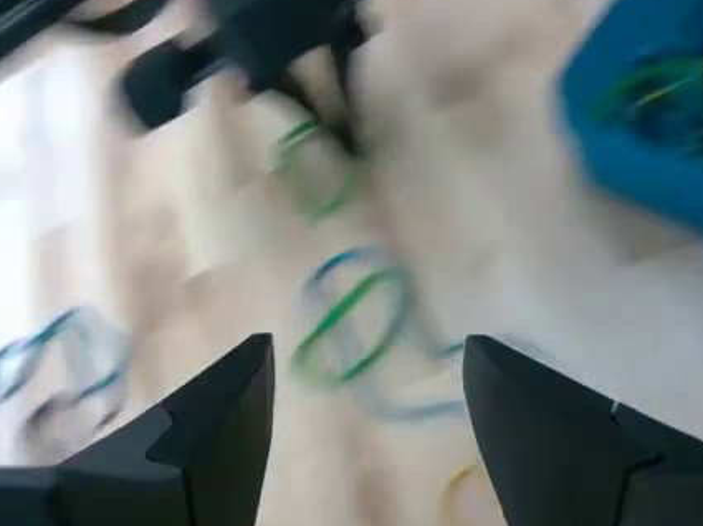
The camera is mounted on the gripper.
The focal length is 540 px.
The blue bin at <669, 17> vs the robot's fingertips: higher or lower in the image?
higher

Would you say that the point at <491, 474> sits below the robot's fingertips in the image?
yes

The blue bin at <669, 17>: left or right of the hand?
right

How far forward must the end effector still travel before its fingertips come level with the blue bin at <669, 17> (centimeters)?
18.1cm

